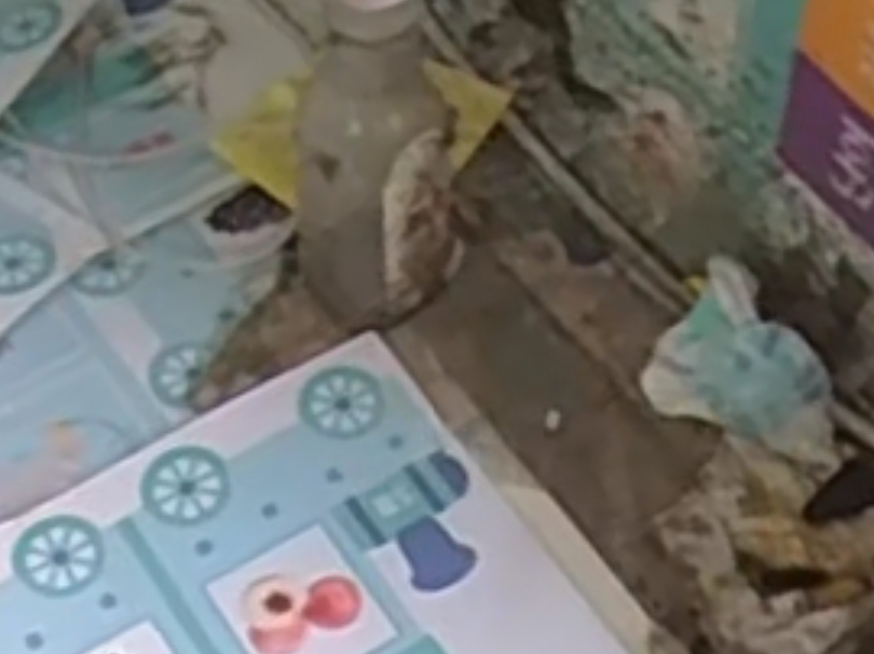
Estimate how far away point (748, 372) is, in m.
0.794
